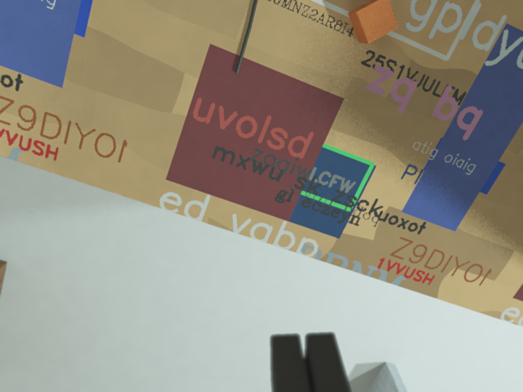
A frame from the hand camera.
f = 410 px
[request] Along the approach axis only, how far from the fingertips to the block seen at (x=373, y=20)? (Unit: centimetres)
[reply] 26.7
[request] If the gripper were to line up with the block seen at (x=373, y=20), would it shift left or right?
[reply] right
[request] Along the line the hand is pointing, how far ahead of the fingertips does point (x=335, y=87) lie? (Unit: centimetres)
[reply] 29.2
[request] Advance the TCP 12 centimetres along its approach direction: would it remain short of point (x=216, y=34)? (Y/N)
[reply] Y
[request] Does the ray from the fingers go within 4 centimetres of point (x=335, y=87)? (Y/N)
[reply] N
